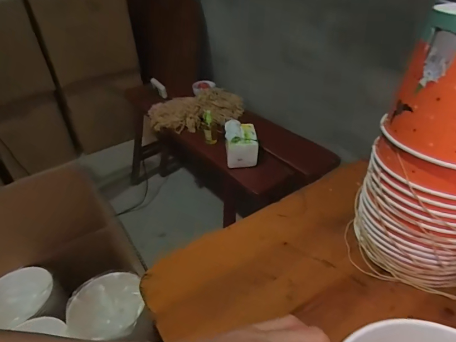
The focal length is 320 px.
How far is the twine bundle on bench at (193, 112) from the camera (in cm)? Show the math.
Opposite edges: (150, 125), (242, 100)
Actual size ≈ 38.8 cm
Size in pixels = sqrt((242 - 150)^2 + (125 - 100)^2) = 95 px
Depth = focal length * actual size / size in pixels = 320 * 38.8 / 95 = 130.7 cm
